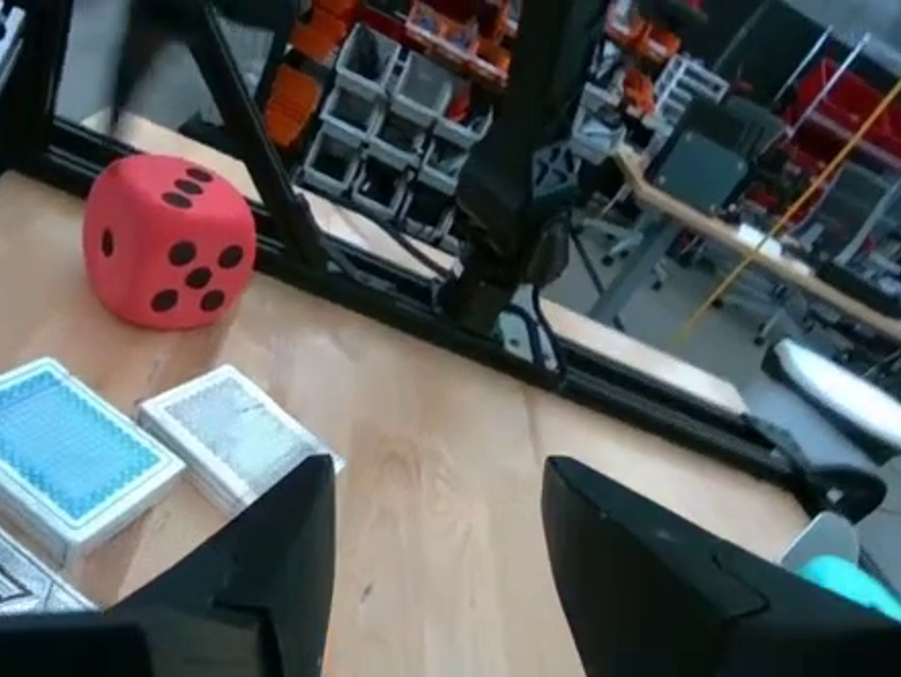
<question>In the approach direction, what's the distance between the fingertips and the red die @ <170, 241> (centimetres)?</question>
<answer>Around 26.6cm forward.</answer>
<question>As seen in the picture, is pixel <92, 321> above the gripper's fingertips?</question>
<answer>Yes.</answer>
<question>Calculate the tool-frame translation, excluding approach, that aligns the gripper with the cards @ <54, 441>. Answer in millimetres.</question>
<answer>The gripper should go 154mm to the left and 74mm down.</answer>
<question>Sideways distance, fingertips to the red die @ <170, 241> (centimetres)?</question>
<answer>12.8cm to the left, roughly.</answer>
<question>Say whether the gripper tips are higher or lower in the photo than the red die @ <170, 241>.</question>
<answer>The gripper tips are lower in the photo.</answer>
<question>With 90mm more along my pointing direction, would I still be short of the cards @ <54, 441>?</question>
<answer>yes</answer>
